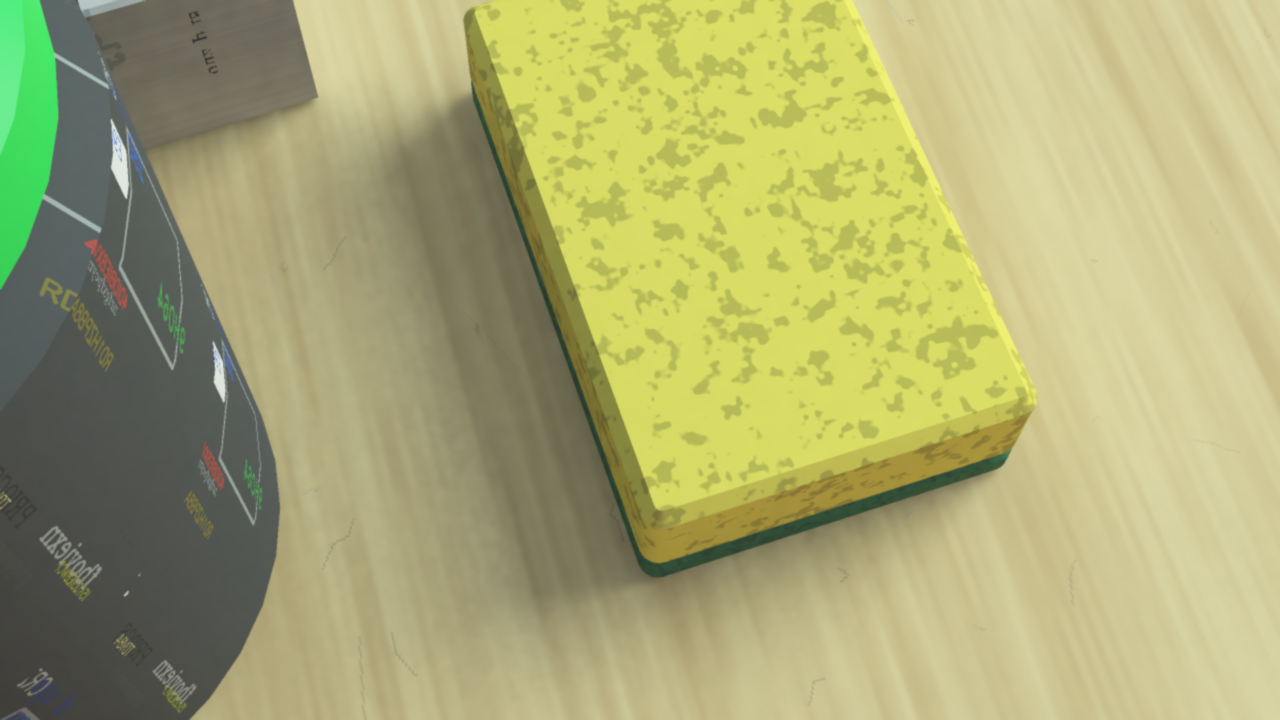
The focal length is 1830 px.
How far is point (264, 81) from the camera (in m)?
0.302
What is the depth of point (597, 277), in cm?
27.0
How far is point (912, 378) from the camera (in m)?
0.264
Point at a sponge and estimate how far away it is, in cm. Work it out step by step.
Pixel: (742, 264)
Endpoints: (546, 305), (930, 168)
Size in pixels = √((930 - 546)² + (305 - 168)²) = 408 px
Physical size ≈ 6.3 cm
Depth = focal length × physical size / size in pixels = 1830 × 6.3 / 408 = 28.3 cm
